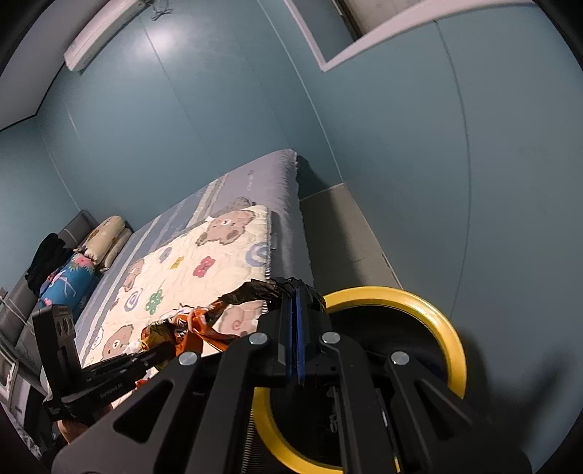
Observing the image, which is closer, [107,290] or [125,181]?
[107,290]

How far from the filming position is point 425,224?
41.5 cm

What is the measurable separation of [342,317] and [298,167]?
1537 millimetres

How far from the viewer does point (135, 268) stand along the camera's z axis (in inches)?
35.08

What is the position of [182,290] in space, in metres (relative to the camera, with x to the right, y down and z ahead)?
(-0.319, 0.154, 0.581)

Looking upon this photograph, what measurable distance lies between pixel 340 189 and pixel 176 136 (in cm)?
139.0

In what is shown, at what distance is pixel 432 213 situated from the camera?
1.193ft

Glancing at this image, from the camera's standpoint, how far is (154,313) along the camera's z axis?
561mm

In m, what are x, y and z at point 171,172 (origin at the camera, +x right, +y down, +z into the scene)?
(-1.034, -0.551, 1.660)

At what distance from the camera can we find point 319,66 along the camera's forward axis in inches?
26.52

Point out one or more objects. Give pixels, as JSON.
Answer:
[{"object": "black wrapper", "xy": [255, 290]}]

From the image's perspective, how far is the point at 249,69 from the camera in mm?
1244

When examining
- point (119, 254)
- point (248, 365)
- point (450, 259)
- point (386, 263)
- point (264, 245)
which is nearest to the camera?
point (248, 365)

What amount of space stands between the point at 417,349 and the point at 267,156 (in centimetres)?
149.8

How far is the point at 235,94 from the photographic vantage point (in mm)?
1348

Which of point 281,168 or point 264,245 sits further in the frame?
point 281,168

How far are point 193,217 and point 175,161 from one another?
2.505 feet

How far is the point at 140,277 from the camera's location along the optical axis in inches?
31.41
